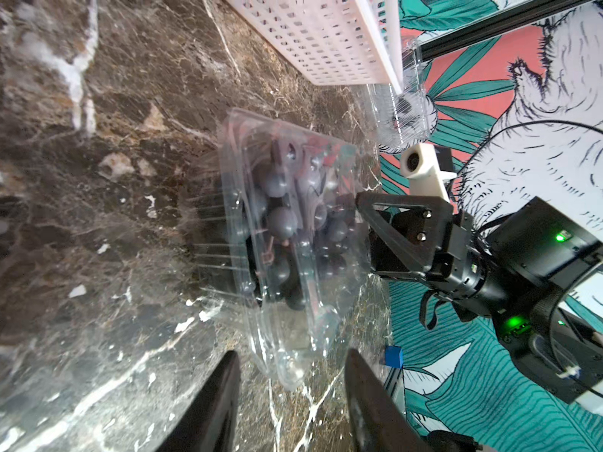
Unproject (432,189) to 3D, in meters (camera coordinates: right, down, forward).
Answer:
(0.135, -0.036, 0.269)

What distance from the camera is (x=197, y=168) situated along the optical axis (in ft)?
0.553

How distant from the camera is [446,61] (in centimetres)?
65.9

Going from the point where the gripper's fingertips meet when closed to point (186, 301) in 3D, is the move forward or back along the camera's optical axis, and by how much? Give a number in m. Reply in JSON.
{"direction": "forward", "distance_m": 0.060}

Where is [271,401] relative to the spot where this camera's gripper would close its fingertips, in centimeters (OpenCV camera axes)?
(-2.2, 9.4, 12.6)

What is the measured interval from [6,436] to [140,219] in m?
0.091

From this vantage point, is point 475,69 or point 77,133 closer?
point 77,133

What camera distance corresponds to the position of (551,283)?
0.246m

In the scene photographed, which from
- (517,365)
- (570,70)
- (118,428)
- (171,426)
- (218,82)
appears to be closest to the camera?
(118,428)

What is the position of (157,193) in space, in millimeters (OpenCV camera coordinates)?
(-84, -18, 144)

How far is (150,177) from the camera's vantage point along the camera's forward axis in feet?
0.461

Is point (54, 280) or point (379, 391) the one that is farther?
point (54, 280)

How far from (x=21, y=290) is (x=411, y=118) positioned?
0.491m

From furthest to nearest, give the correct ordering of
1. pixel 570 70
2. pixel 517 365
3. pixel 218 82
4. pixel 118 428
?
pixel 570 70
pixel 517 365
pixel 218 82
pixel 118 428

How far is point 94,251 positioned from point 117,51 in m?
0.099

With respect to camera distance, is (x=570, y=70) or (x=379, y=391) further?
(x=570, y=70)

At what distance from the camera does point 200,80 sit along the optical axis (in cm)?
17.5

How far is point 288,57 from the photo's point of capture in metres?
0.266

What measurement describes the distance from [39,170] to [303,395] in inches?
10.75

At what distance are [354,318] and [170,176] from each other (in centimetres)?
35.0

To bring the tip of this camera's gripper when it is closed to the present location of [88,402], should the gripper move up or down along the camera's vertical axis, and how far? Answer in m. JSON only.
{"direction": "down", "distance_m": 0.026}

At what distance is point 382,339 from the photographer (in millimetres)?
557

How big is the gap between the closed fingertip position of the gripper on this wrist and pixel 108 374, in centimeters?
9.2

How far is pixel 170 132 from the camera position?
0.153 m

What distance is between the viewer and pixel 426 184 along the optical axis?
27.4 cm

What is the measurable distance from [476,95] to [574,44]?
6.86 inches

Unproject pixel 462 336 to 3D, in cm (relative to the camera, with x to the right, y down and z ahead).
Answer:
(38.9, 25.1, 64.2)
